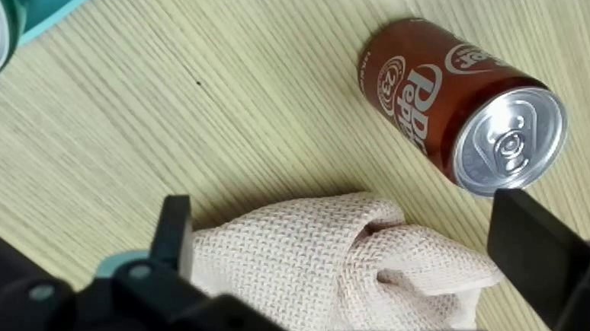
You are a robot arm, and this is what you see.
The width of the red Dr Pepper can @ (453,104) is 5.5 centimetres.
Measured point to point, the crumpled cream cloth @ (292,265) and the red Dr Pepper can @ (453,104) are 14.4 centimetres apart.
When the crumpled cream cloth @ (292,265) and the red Dr Pepper can @ (453,104) are compared by camera distance, the farther is the crumpled cream cloth.
Measured end to end, the red Dr Pepper can @ (453,104) is approximately 11.5 centimetres.
